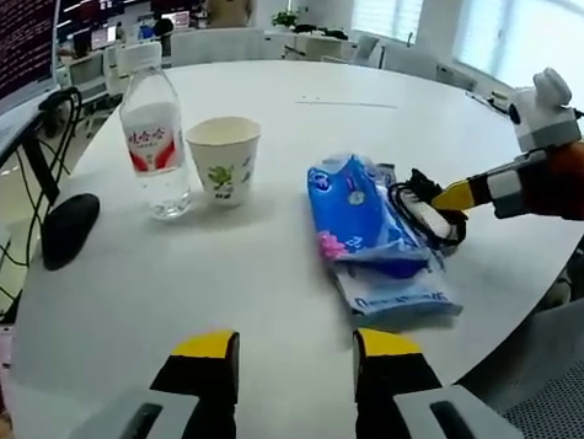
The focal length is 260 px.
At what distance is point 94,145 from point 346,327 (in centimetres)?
50.5

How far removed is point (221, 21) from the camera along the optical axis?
2.039 meters

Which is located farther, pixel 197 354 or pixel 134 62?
pixel 134 62

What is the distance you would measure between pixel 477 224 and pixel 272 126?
0.366m

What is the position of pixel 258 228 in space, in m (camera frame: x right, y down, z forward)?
(-0.033, 0.008, 0.257)

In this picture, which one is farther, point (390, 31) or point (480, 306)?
point (390, 31)

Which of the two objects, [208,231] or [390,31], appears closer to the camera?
[208,231]

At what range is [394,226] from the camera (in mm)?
211

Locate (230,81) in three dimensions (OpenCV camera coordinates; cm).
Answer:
(-18.0, -39.9, 66.5)

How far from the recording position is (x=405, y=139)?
1.503 feet

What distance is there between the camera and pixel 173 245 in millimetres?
230

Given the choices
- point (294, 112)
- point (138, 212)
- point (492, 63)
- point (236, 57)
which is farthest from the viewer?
point (492, 63)

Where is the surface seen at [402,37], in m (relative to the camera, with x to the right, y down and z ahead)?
(1.521, -2.527, 2.709)

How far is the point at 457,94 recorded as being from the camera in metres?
1.078

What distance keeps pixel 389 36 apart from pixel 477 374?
4.132m

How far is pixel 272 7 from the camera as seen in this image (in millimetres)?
3949

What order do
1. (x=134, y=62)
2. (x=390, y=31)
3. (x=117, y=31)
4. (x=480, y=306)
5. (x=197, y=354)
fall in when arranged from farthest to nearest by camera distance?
(x=390, y=31) > (x=117, y=31) > (x=480, y=306) > (x=134, y=62) > (x=197, y=354)

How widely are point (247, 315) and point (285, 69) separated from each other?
2.933 ft

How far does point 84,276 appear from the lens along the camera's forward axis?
0.620ft

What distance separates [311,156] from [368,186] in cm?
13.8

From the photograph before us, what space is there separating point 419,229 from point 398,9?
157.29 inches

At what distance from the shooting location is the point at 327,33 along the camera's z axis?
118.81 inches

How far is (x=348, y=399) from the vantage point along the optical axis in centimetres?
14.5
